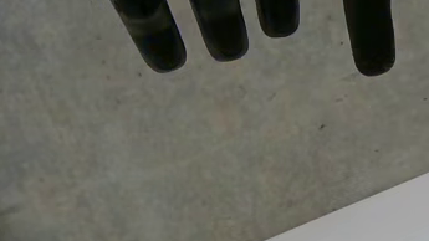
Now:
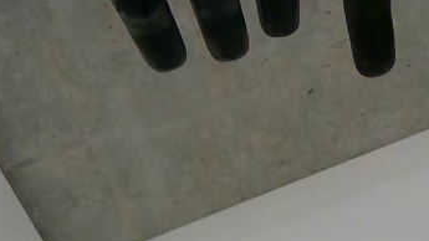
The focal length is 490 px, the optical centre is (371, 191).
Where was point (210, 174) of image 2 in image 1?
[213, 218]
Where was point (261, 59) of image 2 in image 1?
[269, 93]
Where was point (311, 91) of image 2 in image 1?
[322, 127]
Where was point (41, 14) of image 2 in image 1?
[27, 48]
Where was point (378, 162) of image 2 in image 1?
[395, 204]
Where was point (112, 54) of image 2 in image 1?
[106, 90]
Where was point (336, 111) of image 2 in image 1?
[348, 148]
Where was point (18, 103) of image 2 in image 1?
[0, 146]
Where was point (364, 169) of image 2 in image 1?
[382, 213]
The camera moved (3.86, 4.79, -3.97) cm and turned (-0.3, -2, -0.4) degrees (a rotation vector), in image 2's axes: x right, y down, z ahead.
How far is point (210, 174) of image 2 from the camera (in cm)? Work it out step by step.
Match in image 1: (213, 218)
Lens distortion: small
Without the rotation = (213, 218) rotated by (0.3, 2, 0.4) degrees = (232, 214)
Parallax in y = 214 - 174 = 40 px
Pixels from centre = 214 - 191 = 23 px
Depth = (focal length × move down - pixels from centre × move ahead) / parallax = (490 × 4.79 - 23 × (-3.97)) / 40 = (2347.1 - (-91.31)) / 40 = 2438.41 / 40 = 61.0 cm
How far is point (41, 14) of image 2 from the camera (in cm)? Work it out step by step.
Match in image 1: (27, 48)
Lens distortion: too large to triangulate
Estimated depth ≈ 52.6 cm
